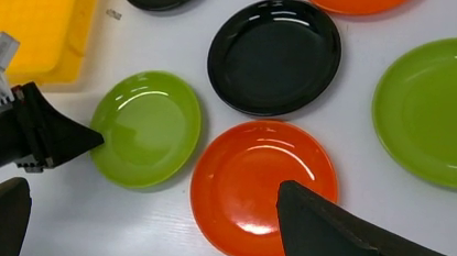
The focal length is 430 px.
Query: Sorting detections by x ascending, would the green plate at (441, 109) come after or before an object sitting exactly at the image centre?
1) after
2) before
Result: 1
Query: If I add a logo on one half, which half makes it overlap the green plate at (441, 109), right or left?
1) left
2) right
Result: 2
